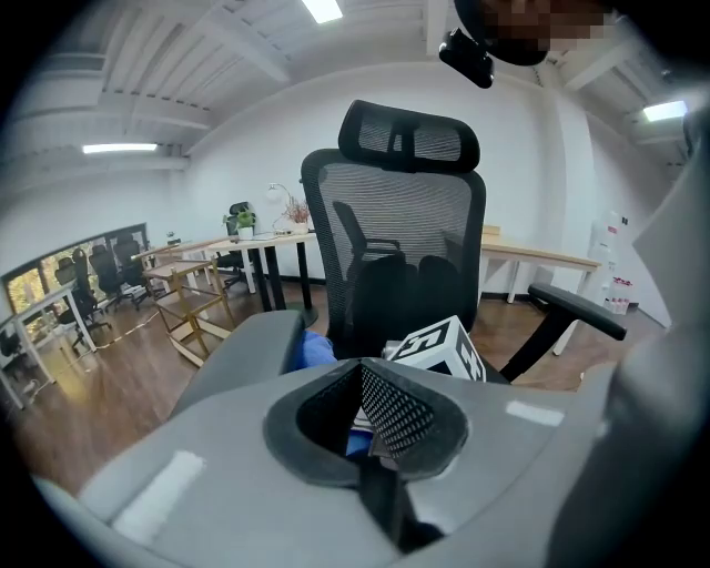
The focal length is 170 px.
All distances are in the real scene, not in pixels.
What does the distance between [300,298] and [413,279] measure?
1.631 m

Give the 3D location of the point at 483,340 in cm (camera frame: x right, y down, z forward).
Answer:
(100.9, 48.8, 109.6)

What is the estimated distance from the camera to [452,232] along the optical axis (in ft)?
1.350

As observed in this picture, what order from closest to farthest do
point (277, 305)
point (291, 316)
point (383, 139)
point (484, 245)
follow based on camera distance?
point (291, 316) → point (383, 139) → point (484, 245) → point (277, 305)

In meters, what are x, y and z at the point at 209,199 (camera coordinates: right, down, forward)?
(-2.594, -1.411, 2.231)

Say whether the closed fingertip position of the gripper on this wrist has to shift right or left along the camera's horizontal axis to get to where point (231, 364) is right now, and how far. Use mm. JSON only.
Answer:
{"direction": "left", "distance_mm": 121}

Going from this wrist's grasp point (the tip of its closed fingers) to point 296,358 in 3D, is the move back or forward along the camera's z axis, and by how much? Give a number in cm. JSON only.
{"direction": "forward", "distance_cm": 4.8}

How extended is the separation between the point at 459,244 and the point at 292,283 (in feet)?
7.265

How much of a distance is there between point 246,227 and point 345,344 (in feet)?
3.183

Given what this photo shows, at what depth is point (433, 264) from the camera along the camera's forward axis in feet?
1.357

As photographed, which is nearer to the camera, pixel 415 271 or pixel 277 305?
pixel 415 271

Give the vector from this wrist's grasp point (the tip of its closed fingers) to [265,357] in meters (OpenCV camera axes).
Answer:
(-0.091, 0.019, 0.025)

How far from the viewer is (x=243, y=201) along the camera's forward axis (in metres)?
2.066

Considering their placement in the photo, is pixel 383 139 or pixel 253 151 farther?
pixel 253 151

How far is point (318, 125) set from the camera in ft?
4.847

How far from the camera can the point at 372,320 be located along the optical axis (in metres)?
0.408

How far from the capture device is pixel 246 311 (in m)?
1.561

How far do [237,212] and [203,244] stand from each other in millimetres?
1176

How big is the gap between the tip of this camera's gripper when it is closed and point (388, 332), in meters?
0.340

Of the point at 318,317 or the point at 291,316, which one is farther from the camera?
the point at 318,317

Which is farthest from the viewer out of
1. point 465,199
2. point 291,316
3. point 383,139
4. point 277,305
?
point 277,305

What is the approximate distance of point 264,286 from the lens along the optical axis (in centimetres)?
144.3

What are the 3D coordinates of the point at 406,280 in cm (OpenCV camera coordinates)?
(12.7, 0.4, 40.9)

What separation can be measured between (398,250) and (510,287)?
203.9 centimetres

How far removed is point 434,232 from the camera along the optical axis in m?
0.405

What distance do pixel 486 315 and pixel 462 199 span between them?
1513 mm

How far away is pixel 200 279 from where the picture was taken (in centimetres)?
241.7
